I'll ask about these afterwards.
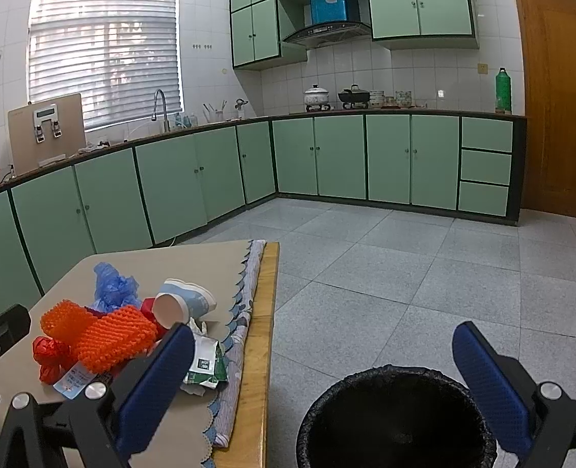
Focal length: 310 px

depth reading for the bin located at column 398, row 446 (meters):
0.54
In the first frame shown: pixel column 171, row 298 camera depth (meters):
0.37
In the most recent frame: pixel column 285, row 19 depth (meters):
2.44
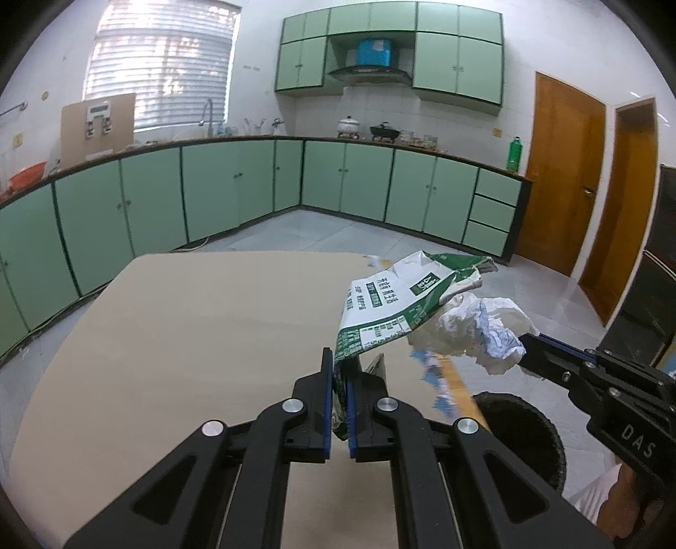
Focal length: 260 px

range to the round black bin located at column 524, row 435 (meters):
0.42
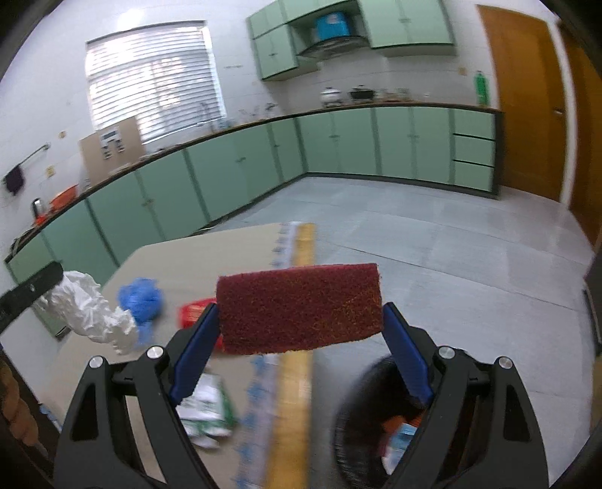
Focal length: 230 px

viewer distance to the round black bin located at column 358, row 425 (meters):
0.35
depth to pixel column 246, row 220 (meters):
1.89
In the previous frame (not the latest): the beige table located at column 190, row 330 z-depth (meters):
0.29
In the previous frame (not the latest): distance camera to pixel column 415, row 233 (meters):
2.16
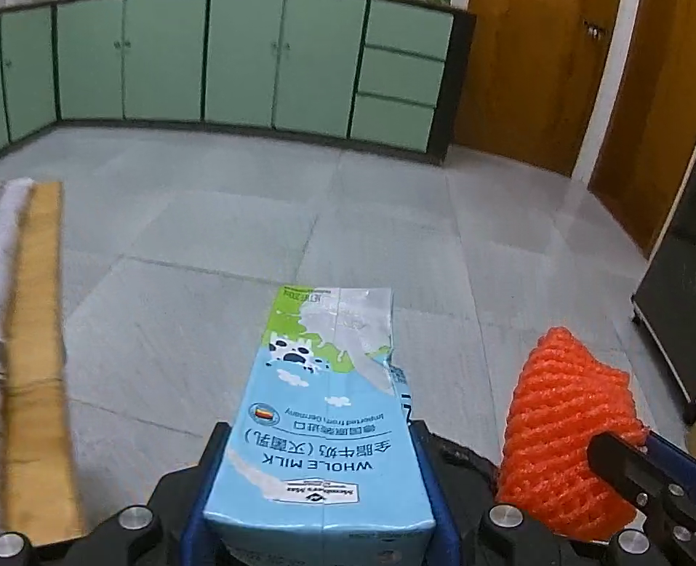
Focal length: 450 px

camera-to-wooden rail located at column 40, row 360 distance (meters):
0.19
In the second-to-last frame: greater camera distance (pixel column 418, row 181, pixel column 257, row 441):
pixel column 418, row 181
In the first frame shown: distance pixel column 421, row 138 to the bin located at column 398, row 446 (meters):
1.95
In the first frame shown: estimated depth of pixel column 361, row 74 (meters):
2.52
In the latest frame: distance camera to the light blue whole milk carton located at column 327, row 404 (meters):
0.12
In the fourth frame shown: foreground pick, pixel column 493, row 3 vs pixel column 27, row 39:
pixel column 27, row 39
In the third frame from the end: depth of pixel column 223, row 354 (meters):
0.26
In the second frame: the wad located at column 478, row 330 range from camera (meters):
0.11
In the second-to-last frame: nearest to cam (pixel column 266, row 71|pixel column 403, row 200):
pixel column 403, row 200
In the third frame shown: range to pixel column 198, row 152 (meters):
1.60
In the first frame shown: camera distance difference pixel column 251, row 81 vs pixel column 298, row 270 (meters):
1.47
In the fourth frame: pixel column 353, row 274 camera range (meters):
1.19
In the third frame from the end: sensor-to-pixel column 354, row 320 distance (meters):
0.10
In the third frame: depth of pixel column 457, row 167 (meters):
1.52
